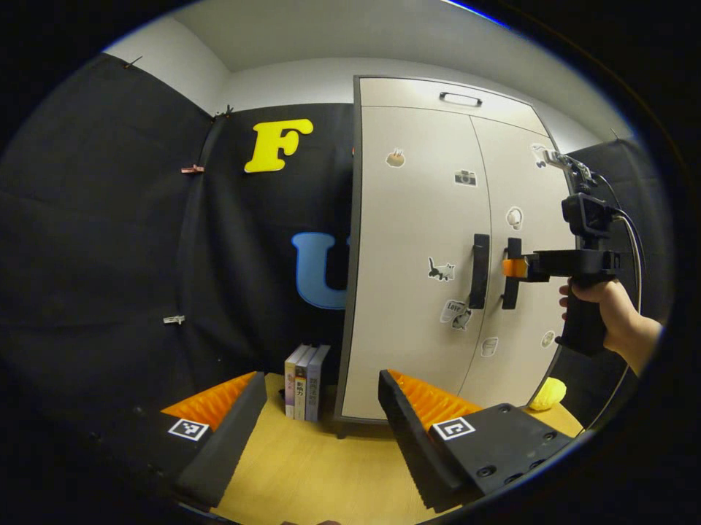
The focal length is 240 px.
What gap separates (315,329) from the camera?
0.881 meters

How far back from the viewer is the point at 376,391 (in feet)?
1.438

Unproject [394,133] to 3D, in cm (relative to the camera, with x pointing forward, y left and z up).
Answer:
(42.4, -10.4, 31.0)

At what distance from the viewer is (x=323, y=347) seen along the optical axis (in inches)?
26.59

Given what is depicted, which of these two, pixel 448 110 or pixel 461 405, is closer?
pixel 461 405

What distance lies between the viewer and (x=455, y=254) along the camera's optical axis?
41.1 cm

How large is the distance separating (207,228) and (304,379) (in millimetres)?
776

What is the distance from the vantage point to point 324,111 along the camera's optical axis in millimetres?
859

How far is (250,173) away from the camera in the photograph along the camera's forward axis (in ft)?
2.858

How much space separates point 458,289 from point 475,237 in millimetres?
116

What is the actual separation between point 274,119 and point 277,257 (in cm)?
75.0

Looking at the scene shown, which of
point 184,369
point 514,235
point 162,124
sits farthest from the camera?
point 184,369

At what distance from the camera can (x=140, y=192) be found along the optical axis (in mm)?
551

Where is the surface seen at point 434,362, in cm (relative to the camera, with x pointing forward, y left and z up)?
(41.8, -17.8, -23.0)

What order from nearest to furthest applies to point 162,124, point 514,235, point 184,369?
point 514,235 < point 162,124 < point 184,369

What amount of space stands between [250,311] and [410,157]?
84.9 cm

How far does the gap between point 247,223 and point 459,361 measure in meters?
0.895

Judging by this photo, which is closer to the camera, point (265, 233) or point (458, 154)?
point (458, 154)

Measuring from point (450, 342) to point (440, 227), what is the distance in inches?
9.97

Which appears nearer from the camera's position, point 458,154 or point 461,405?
point 461,405

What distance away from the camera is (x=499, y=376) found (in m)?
0.392

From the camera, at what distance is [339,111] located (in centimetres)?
85.6

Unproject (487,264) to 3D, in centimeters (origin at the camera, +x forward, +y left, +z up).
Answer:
(36.7, -24.6, -0.3)
